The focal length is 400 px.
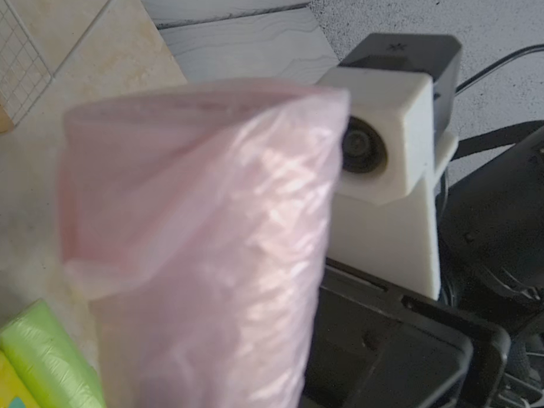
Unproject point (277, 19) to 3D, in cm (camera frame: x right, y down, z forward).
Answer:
(0.4, -26.3, 62.2)

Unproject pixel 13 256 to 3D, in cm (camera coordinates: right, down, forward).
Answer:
(-20.3, 3.9, 27.7)

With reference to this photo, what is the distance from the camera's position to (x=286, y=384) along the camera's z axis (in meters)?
0.073

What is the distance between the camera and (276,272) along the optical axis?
66mm

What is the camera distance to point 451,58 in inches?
4.45

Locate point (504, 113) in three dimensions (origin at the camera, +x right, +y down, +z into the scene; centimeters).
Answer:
(29.9, -11.3, 60.7)

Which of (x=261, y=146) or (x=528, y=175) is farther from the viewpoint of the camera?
(x=528, y=175)

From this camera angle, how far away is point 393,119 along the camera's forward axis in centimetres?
10.3

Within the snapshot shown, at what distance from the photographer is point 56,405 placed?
9.03 inches

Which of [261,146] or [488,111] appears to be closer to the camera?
[261,146]

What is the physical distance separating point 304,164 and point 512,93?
62.4 cm

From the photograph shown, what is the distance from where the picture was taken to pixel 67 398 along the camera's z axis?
0.769 ft

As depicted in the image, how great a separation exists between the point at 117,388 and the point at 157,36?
64.6 cm

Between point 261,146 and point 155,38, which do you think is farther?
point 155,38

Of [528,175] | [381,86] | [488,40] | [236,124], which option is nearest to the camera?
[236,124]

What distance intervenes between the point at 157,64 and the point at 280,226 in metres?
0.583

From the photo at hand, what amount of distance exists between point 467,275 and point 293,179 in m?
0.162

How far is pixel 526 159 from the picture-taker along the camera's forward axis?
0.184 m

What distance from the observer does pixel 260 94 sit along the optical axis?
0.201 feet

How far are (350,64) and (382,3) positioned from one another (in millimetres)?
537

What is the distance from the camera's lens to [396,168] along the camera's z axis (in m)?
0.111

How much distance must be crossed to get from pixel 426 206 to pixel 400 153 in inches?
0.96

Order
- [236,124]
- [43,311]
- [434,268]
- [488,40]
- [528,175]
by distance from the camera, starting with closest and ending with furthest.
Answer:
1. [236,124]
2. [434,268]
3. [528,175]
4. [43,311]
5. [488,40]
